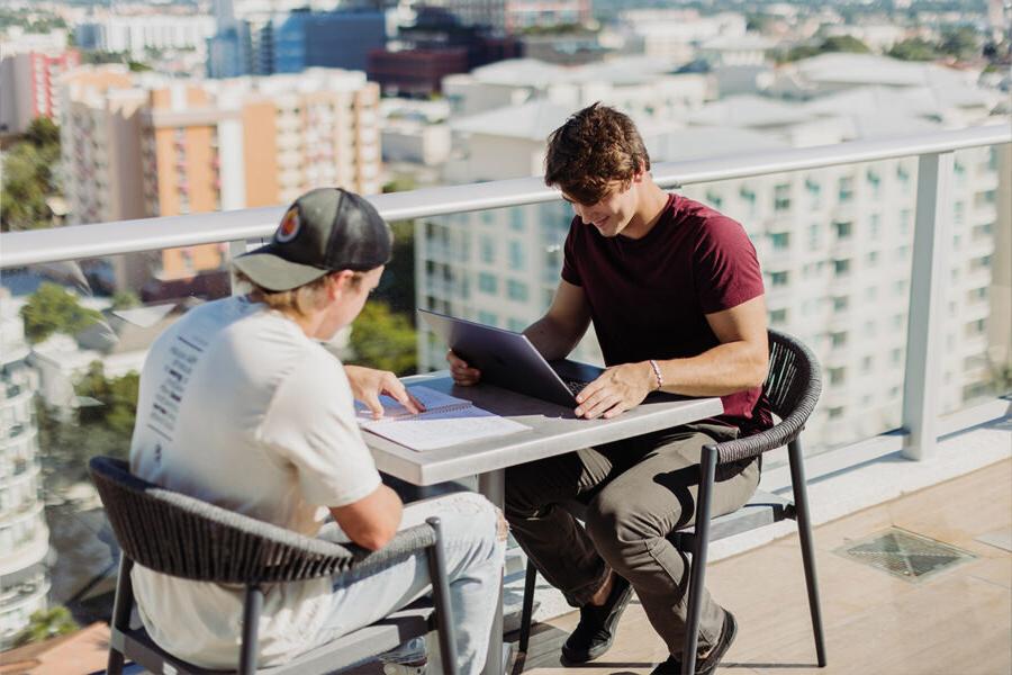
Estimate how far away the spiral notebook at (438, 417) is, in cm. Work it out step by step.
Endpoints: (357, 403), (528, 428)
Actual size: about 31.4 cm
Apparent size = sqrt((528 - 357)^2 + (428 - 403)^2) = 173 px
Focal length: about 1280 px
Depth = focal length * actual size / apparent size = 1280 * 31.4 / 173 = 232.3 cm
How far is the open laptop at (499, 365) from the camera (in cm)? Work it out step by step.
Endpoints: (419, 315), (601, 370)
Actual size: about 37.3 cm
Apparent size = sqrt((601 - 419)^2 + (370 - 315)^2) = 190 px
Depth = focal length * actual size / apparent size = 1280 * 37.3 / 190 = 251.3 cm
